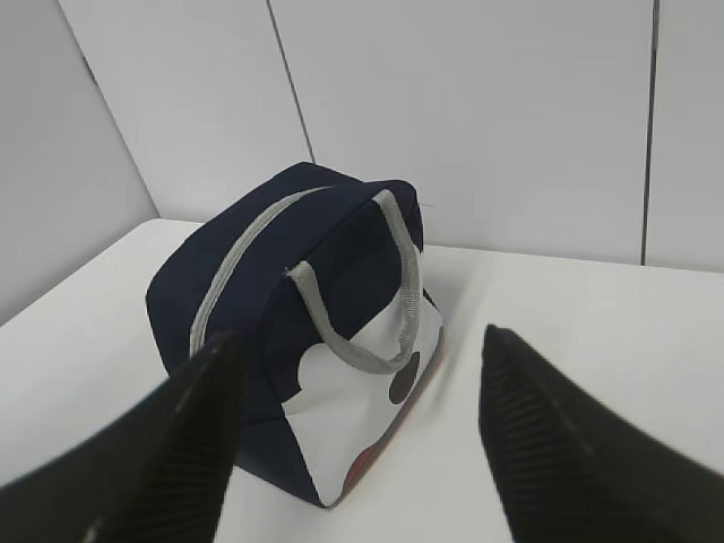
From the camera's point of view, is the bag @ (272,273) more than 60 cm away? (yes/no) No
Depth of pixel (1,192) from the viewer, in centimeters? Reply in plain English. The camera sees pixel (1,192) at a depth of 84.0 cm.
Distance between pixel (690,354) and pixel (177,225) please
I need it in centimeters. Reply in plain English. The 3D distance between pixel (690,354) and pixel (177,225) comes to 80.8 cm.
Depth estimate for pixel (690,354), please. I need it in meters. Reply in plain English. Looking through the camera, pixel (690,354) is about 0.490 m away.
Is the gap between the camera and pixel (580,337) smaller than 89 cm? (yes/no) Yes
